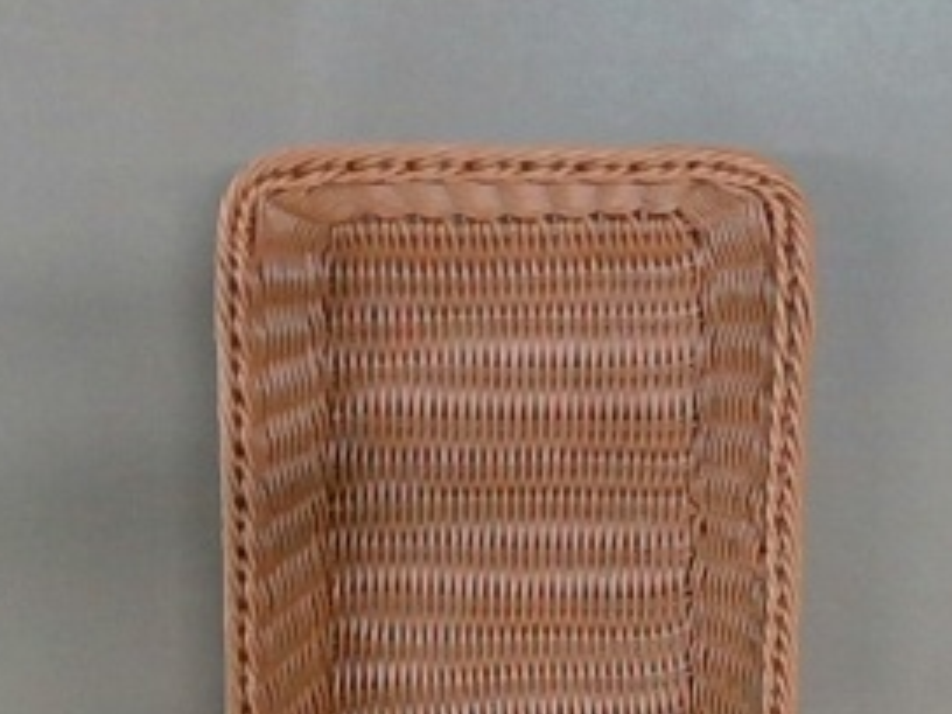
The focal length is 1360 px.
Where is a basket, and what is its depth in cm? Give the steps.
Location: (516, 365)
Edge pixels: (225, 535), (796, 535)
Size in pixels = 796 − 225 = 571 px
True size ≈ 24.1 cm
Distance = focal length × true size / size in pixels = 1360 × 24.1 / 571 = 57.4 cm
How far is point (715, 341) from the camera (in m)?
0.606
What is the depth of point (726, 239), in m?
0.596
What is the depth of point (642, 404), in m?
0.618
